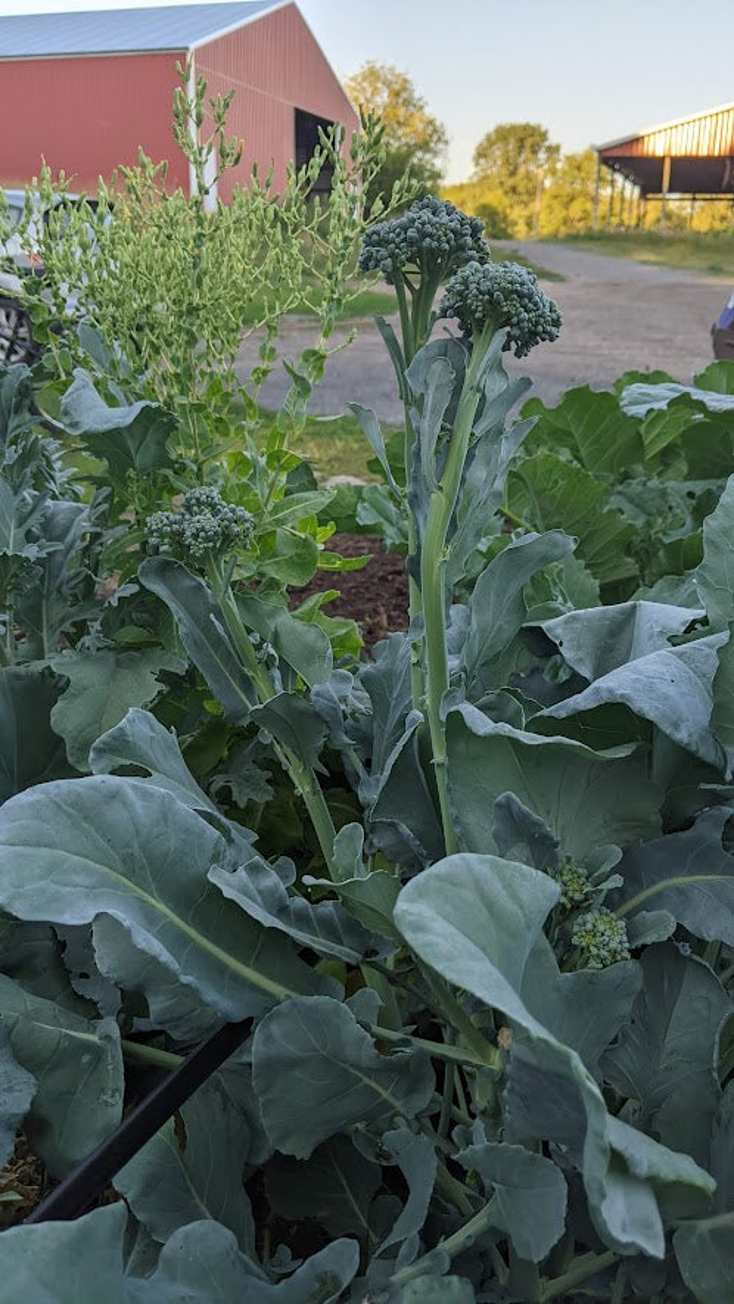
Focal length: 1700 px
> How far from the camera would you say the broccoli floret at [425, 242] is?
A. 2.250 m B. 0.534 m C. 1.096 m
C
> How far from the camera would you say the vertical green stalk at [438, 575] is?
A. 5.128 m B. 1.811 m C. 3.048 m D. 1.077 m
D
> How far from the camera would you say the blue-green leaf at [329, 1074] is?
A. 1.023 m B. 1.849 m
A
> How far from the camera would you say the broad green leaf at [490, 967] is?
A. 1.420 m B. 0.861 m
B
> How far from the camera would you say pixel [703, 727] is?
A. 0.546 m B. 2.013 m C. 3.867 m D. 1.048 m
D
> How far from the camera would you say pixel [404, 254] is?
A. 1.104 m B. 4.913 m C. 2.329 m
A
